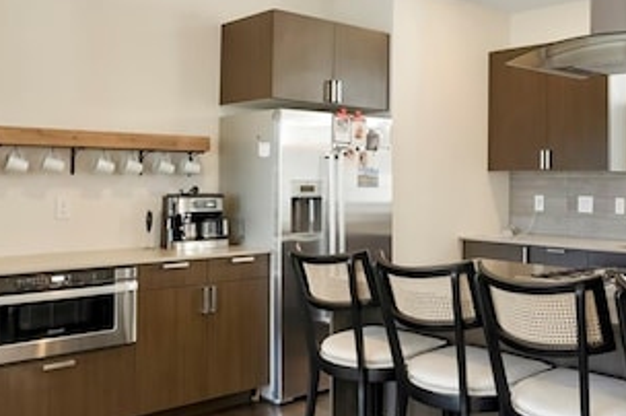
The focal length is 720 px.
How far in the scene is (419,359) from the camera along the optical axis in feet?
8.81

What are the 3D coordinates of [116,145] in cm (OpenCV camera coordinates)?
(-110, -37, 429)

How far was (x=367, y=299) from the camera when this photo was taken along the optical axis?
2876 mm

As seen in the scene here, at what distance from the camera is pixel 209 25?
15.8 feet

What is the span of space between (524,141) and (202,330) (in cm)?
273

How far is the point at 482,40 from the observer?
18.2ft

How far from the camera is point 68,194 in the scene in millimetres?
4307

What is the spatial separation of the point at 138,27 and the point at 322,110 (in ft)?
4.04

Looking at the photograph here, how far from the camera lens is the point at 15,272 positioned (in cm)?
358

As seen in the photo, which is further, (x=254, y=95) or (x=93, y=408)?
(x=254, y=95)

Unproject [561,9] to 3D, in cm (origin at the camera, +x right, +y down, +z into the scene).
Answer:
(196, -157, 537)

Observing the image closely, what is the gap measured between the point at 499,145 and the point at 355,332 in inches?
123

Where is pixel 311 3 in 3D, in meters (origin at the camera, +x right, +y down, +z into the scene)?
(0.00, -1.52, 5.29)

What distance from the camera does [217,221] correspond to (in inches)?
177

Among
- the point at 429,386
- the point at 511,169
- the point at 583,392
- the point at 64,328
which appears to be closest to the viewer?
the point at 583,392

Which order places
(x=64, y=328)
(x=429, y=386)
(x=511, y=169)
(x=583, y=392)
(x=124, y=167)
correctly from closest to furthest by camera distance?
(x=583, y=392) → (x=429, y=386) → (x=64, y=328) → (x=124, y=167) → (x=511, y=169)

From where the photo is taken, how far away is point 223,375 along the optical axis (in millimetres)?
4249

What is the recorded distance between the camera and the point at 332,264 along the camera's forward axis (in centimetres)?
297

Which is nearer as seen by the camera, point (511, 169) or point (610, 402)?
point (610, 402)

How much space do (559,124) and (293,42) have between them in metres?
2.04

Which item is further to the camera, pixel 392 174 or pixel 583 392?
pixel 392 174

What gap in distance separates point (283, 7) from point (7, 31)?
183 centimetres

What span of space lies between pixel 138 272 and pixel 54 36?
145 centimetres
